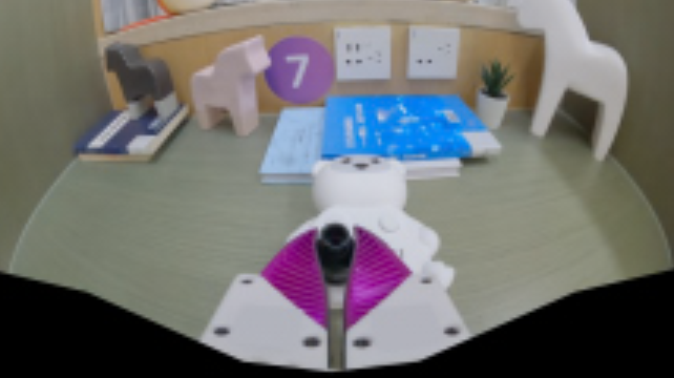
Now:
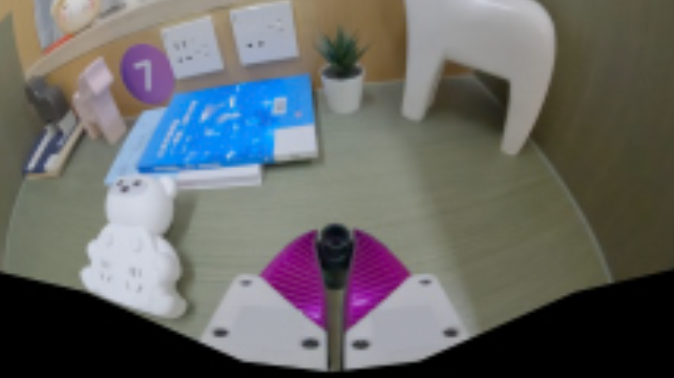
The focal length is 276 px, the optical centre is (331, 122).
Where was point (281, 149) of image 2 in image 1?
[478, 146]
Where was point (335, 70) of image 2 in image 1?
[489, 93]
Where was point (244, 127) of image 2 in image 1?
[431, 128]
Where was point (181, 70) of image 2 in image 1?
[345, 72]
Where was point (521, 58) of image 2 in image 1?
[610, 88]
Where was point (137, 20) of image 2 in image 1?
[304, 11]
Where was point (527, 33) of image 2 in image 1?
[614, 72]
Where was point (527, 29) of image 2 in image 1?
[614, 70]
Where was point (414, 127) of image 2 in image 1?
[540, 141]
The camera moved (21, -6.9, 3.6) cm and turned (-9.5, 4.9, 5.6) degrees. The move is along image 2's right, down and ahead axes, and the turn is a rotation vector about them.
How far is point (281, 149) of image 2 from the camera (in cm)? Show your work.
Same point in image 1: (478, 146)
Lens distortion: too large to triangulate
Estimated depth ≈ 29.4 cm
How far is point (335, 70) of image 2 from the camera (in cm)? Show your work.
Same point in image 1: (489, 93)
Lens distortion: too large to triangulate
Estimated depth ≈ 37.0 cm
